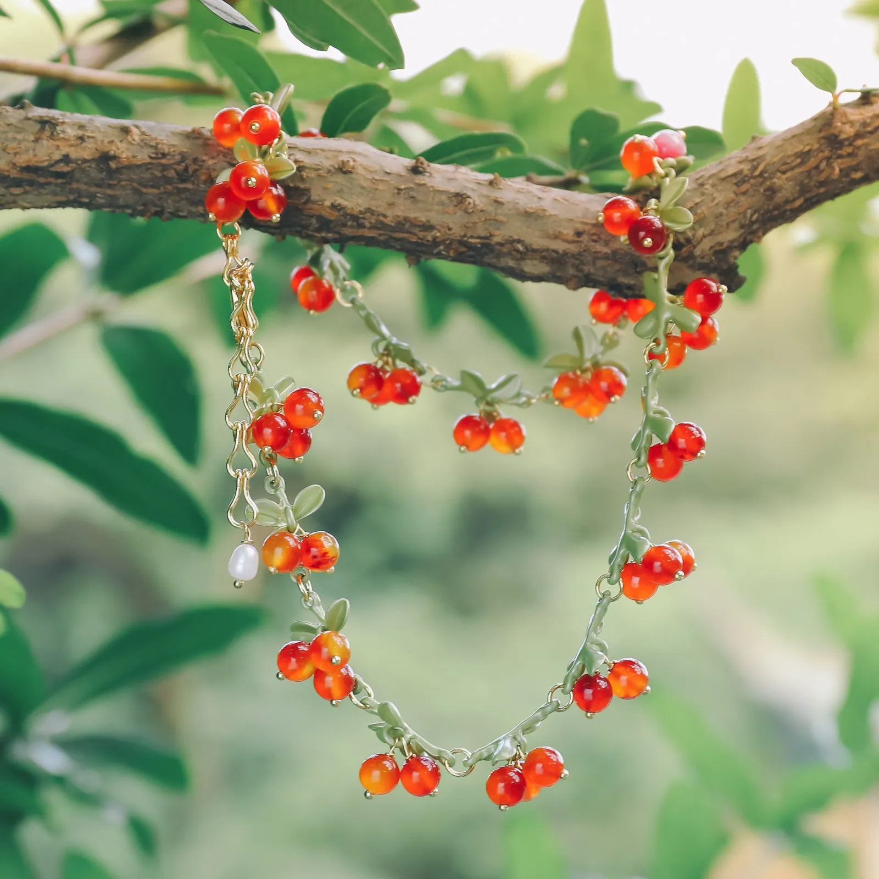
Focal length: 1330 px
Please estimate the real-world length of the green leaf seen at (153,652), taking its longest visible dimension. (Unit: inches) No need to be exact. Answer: 2 inches
